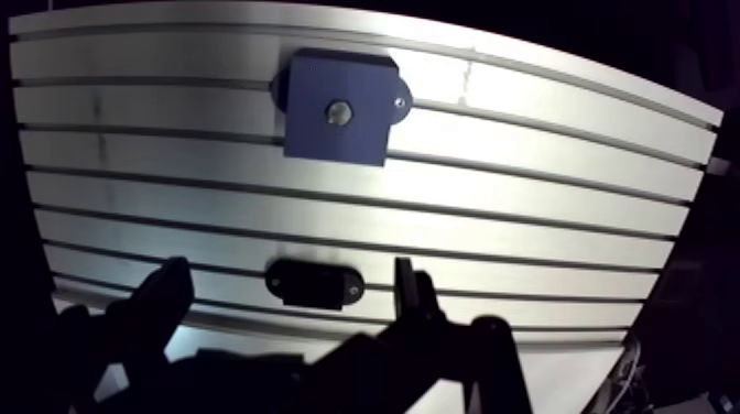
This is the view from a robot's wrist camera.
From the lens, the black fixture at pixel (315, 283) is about 429 mm away.
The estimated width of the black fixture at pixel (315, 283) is 47 mm.
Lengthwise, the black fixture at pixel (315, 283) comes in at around 105 mm.
